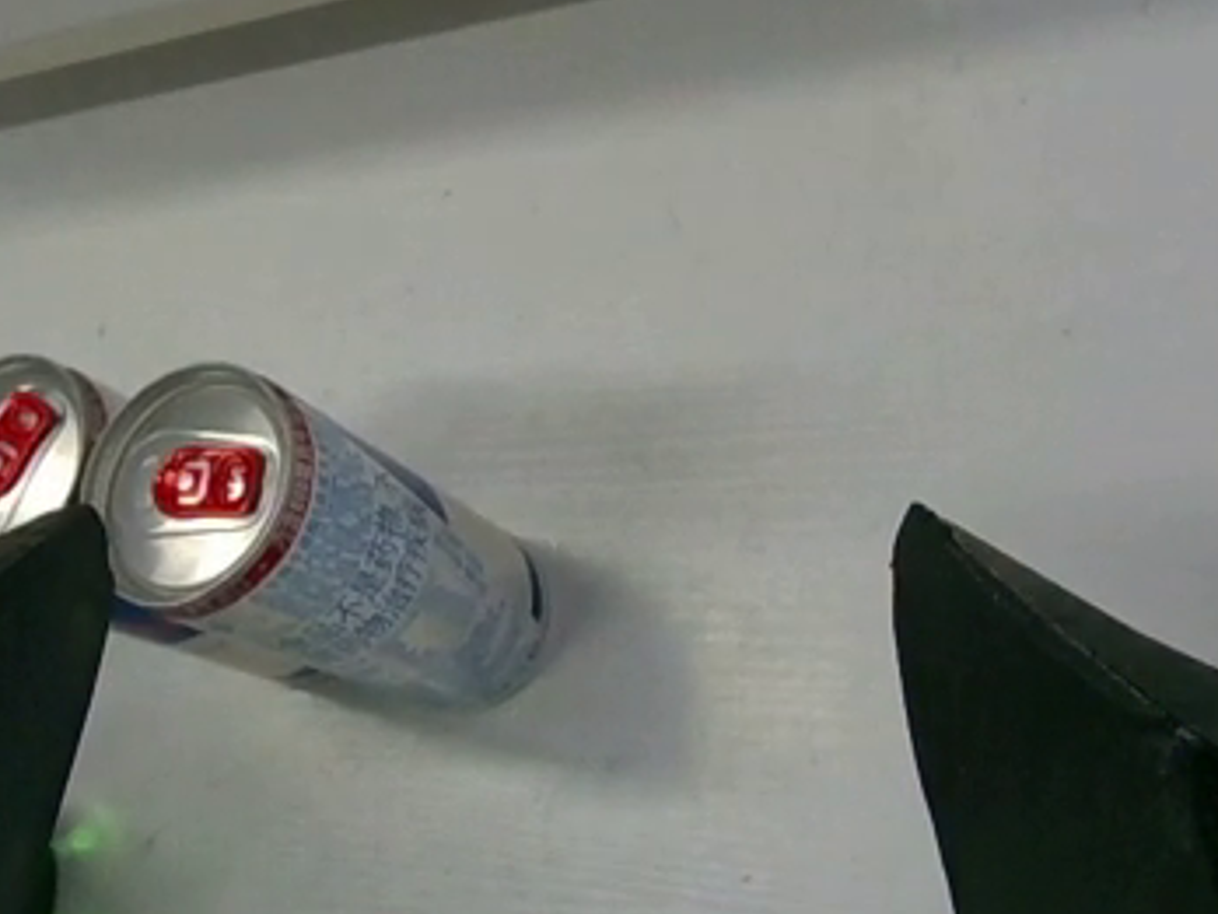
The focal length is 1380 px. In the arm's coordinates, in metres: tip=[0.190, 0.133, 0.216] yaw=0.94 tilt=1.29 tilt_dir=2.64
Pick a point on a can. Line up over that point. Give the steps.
Can: pixel (285, 551)
Going straight down, the gripper lands at: (888, 763)
Gap right in the image ≈ -0.089 m
Gap up in the image ≈ 0.030 m
Image right, in the arm's axes = (cos(yaw), sin(yaw)) = (cos(0.94), sin(0.94)) = (0.590, 0.808)
Image up, in the arm's axes = (-sin(yaw), cos(yaw)) = (-0.808, 0.590)
Move = gap right × image right + gap up × image up = -0.089 × (0.590, 0.808) + 0.030 × (-0.808, 0.590) = (-0.077, -0.054) m
New position = tip + move = (0.190, 0.133) + (-0.077, -0.054) = (0.113, 0.079) m
Length of the move = √((-0.077)² + (-0.054)²) = 0.094 m
Lined up before moving (within 0.02 m)? 0.094 ≥ 0.02, so no
